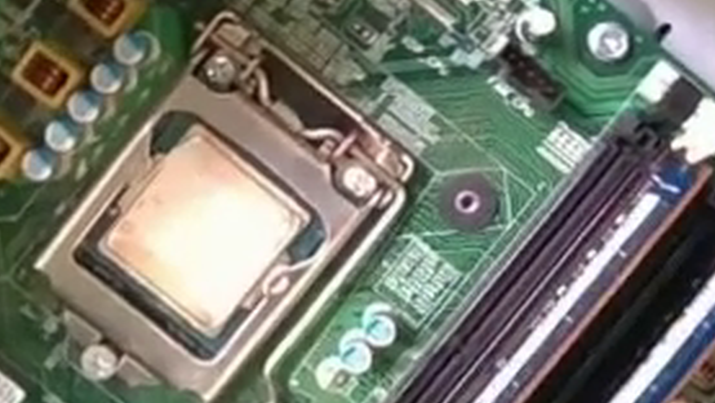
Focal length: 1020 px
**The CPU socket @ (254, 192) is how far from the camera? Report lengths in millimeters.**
204 mm

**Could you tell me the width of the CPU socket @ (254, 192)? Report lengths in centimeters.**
5.1 cm

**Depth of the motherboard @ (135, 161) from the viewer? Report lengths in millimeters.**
204 mm

